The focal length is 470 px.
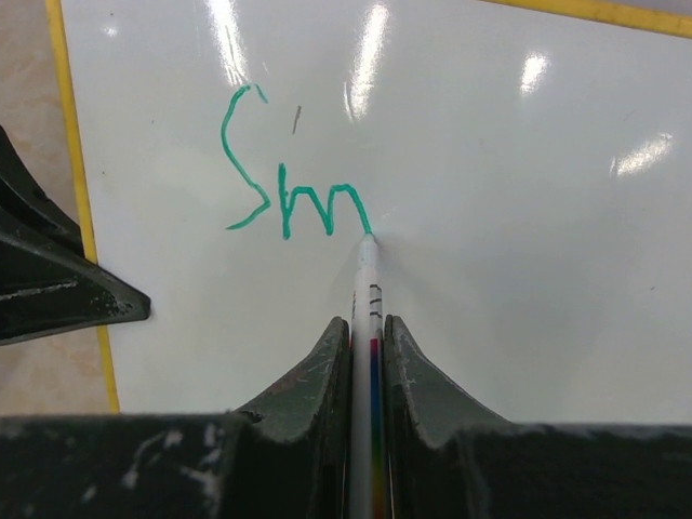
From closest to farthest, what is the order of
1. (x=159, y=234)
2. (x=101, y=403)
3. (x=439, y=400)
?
(x=439, y=400) → (x=159, y=234) → (x=101, y=403)

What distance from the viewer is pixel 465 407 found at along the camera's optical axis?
0.077m

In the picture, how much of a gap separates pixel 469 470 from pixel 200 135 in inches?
7.20

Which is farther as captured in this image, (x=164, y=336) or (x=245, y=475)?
(x=164, y=336)

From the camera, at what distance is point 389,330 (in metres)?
0.125

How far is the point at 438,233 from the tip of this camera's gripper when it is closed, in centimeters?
6.5

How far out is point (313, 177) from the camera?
0.190 meters

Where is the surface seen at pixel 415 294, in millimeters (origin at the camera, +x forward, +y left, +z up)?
(210, -32, -16)

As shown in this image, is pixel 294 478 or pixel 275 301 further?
pixel 275 301

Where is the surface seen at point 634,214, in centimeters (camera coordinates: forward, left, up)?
(17.4, -11.3, 1.8)

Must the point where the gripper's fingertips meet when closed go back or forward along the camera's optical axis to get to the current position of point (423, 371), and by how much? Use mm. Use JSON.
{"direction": "back", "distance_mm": 53}

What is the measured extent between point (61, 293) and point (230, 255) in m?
0.090

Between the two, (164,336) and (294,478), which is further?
(164,336)

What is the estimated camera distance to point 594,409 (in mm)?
211

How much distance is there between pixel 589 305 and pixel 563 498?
18.7cm

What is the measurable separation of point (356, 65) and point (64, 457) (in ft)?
0.525

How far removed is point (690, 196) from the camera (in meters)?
0.166

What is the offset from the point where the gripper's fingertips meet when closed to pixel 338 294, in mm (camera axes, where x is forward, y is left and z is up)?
(68, 11, 5)

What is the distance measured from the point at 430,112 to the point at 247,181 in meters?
0.079

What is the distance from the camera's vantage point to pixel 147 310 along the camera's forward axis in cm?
24.6

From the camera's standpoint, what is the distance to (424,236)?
19.7 centimetres

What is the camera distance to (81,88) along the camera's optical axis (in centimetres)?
19.0

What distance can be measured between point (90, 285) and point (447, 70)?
0.638 feet

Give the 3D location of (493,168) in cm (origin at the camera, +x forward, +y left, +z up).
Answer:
(17.9, -5.8, 3.6)

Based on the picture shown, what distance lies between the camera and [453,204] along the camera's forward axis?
18.9 centimetres

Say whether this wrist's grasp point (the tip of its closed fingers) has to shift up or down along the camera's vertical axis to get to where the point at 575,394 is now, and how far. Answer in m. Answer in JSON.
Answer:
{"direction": "down", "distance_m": 0.042}

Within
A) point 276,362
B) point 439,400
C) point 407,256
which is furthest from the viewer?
point 276,362
